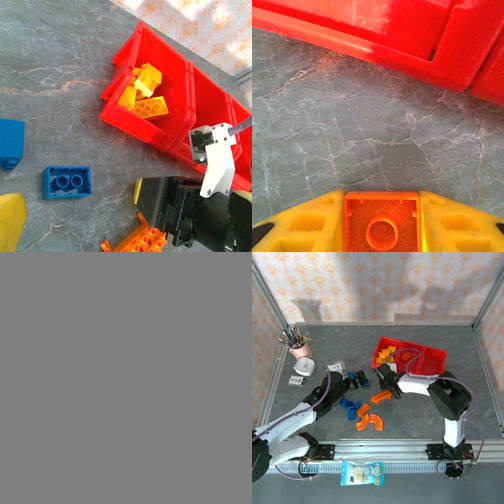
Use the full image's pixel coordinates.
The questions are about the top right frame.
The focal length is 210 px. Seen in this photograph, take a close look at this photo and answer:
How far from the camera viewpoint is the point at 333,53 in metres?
0.11

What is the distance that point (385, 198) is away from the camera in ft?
0.27

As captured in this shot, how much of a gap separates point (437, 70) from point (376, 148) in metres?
0.05

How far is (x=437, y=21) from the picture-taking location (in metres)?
0.06

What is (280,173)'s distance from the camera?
0.343 ft

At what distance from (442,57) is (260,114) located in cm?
9.5

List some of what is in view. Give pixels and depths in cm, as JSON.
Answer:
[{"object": "orange brick", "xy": [381, 223], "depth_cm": 8.4}]

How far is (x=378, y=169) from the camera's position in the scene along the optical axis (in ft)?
0.33

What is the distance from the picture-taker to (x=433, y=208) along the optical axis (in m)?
0.07

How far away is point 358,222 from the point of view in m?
0.09

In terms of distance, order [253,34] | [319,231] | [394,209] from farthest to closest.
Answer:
1. [253,34]
2. [394,209]
3. [319,231]

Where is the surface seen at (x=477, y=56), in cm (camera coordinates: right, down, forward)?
(3.0, -2.1, 6.0)

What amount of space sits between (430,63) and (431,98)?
3.5 cm

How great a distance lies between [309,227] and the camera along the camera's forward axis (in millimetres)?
74

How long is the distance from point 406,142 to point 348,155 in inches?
1.14

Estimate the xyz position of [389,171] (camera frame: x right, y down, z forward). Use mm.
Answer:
(6, 22, 99)

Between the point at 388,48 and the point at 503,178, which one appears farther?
the point at 503,178

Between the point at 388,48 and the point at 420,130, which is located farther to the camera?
the point at 420,130
